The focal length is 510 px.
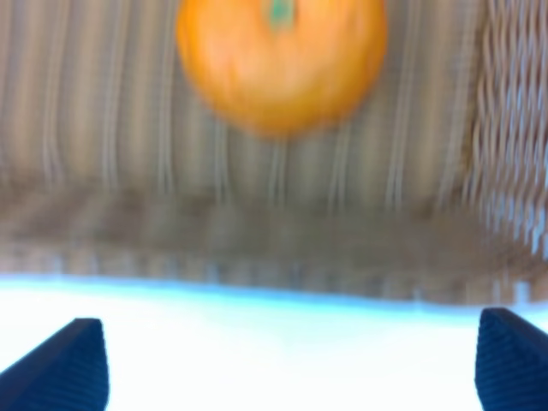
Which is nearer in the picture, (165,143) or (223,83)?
(223,83)

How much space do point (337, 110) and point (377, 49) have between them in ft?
0.083

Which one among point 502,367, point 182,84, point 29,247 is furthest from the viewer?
point 182,84

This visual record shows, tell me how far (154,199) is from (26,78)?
82 millimetres

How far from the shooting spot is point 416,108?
245mm

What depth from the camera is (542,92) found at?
0.220 meters

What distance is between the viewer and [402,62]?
9.58 inches

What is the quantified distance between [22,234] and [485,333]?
0.519 ft

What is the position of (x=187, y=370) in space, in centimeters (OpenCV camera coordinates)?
(-4.0, 7.7, 24.7)

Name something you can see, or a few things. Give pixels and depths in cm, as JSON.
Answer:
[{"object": "basket floor", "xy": [110, 138], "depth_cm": 24.2}]

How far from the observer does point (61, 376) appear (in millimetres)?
98

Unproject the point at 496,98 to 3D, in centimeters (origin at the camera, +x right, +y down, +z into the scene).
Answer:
(10.2, -5.1, 23.7)

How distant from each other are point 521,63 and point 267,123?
0.123 metres

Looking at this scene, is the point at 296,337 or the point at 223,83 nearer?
the point at 223,83

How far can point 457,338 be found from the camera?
0.251m

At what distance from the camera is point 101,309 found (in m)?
0.245

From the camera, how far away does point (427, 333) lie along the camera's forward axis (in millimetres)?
250

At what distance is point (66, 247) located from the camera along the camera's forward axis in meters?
0.182
